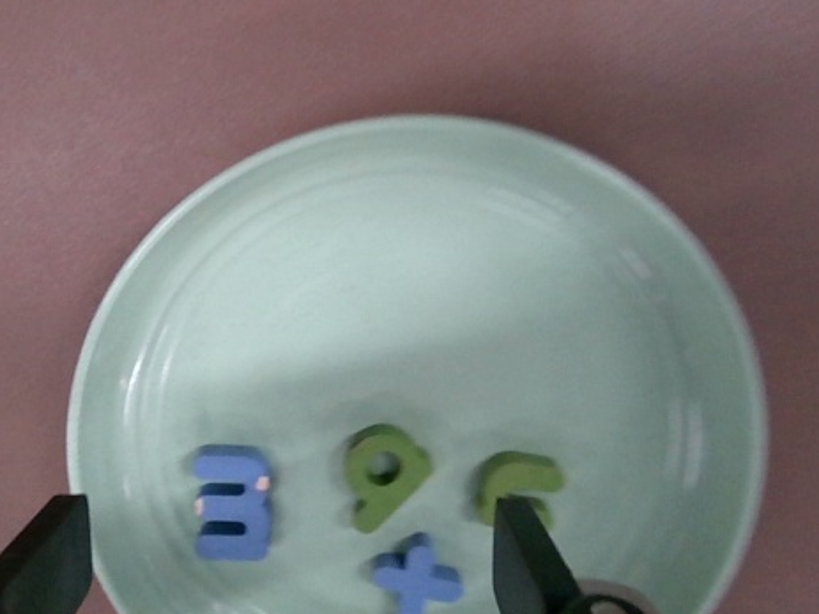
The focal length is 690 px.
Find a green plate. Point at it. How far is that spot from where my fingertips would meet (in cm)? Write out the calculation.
Where the fingertips would meet: at (291, 535), depth ≈ 16.4 cm
Green plate: at (471, 252), depth ≈ 20.8 cm
Ahead = object depth − fingertip depth = 20.8 − 16.4 = 4.4 cm
Right of the fingertips ≈ 5.2 cm
Down from the fingertips ≈ -7.0 cm
Total distance = √(ahead² + right² + down²) = √(4.4² + 5.2² + (-7.0)²) = 9.8 cm
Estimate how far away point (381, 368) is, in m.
0.215
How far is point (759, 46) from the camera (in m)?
0.199
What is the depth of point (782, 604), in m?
0.231
